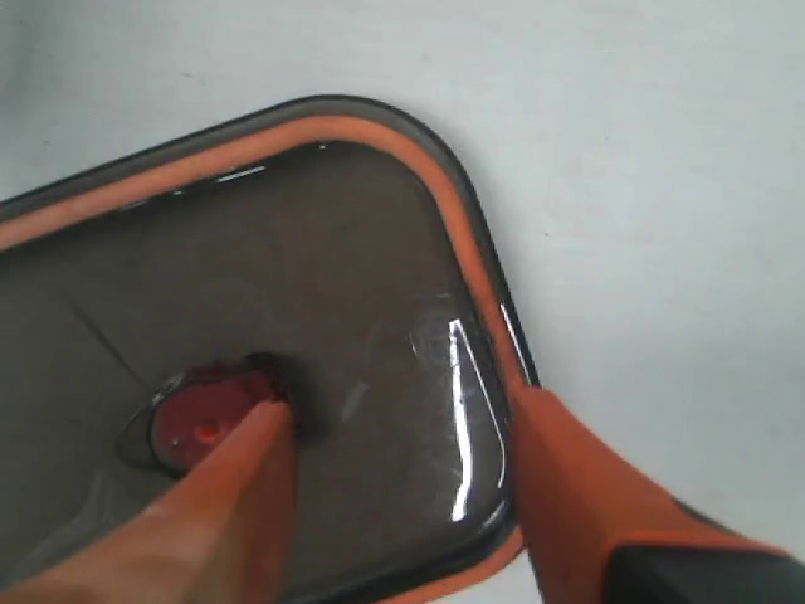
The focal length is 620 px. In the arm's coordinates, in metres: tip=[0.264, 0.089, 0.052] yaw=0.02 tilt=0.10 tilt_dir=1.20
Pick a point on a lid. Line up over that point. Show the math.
Lid: at (341, 251)
Going straight down, the gripper lands at: (395, 333)
Gap right in the image ≈ -0.015 m
Gap up in the image ≈ 0.025 m
Image right, in the arm's axes = (cos(yaw), sin(yaw)) = (cos(0.02), sin(0.02)) = (1.000, 0.020)
Image up, in the arm's axes = (-sin(yaw), cos(yaw)) = (-0.020, 1.000)
Move = gap right · image right + gap up · image up = -0.015 · (1.000, 0.020) + 0.025 · (-0.020, 1.000) = (-0.015, 0.025) m
New position = tip + move = (0.264, 0.089) + (-0.015, 0.025) = (0.249, 0.114) m
Length of the move = √((-0.015)² + 0.025²) = 0.029 m
Lined up before moving (within 0.02 m)? 0.029 ≥ 0.02, so no
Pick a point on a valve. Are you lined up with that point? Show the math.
Valve: at (200, 422)
Going straight down, the gripper lands at: (395, 333)
Gap right in the image ≈ -0.053 m
Gap up in the image ≈ -0.021 m
Image right, in the arm's axes = (cos(yaw), sin(yaw)) = (cos(0.02), sin(0.02)) = (1.000, 0.020)
Image up, in the arm's axes = (-sin(yaw), cos(yaw)) = (-0.020, 1.000)
Move = gap right · image right + gap up · image up = -0.053 · (1.000, 0.020) + (-0.021) · (-0.020, 1.000) = (-0.053, -0.022) m
New position = tip + move = (0.264, 0.089) + (-0.053, -0.022) = (0.211, 0.067) m
Length of the move = √((-0.053)² + (-0.022)²) = 0.057 m
Lined up (within 0.02 m)? 0.057 ≥ 0.02, so no
